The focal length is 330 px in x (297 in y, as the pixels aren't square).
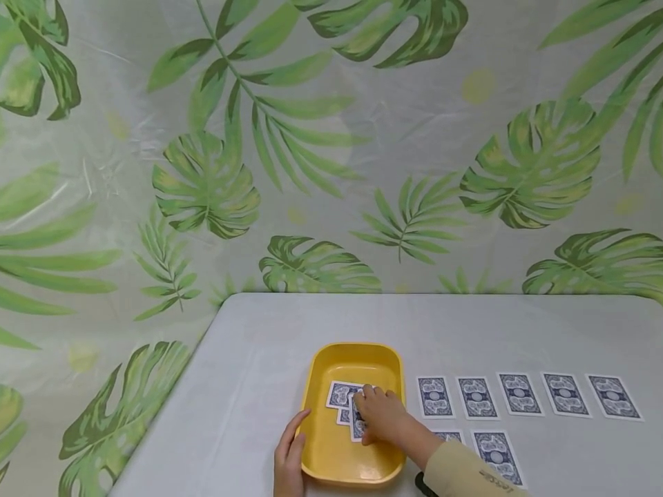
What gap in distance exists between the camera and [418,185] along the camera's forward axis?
2.042 ft

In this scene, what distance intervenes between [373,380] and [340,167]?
0.446 metres

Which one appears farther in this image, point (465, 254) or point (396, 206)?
point (465, 254)

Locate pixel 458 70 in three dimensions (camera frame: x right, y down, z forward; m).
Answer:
(0.190, -0.295, 0.501)

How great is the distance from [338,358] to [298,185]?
38.1cm

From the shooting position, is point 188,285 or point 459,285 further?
point 459,285

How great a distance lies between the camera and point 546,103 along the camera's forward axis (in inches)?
20.67

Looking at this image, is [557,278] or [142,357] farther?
[557,278]

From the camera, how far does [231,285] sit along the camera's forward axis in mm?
882

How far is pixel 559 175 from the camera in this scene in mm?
581

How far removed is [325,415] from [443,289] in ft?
1.366

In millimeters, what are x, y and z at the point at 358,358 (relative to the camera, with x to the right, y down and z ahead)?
(51, 229, 624)

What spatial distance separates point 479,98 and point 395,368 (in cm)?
53.0

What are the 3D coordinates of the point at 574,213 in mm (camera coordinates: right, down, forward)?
(454, -72, 621)

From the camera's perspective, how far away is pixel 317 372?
636mm

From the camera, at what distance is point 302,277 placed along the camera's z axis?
83.1cm

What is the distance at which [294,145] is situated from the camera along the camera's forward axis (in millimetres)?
622

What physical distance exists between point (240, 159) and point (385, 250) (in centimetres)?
36.5

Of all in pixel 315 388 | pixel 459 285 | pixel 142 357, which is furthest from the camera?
pixel 459 285

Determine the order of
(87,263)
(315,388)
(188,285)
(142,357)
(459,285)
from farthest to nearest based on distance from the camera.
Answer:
(459,285) > (188,285) > (315,388) > (142,357) > (87,263)

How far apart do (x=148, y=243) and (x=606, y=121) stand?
0.778 meters

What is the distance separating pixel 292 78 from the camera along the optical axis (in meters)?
0.546

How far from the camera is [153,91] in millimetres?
555
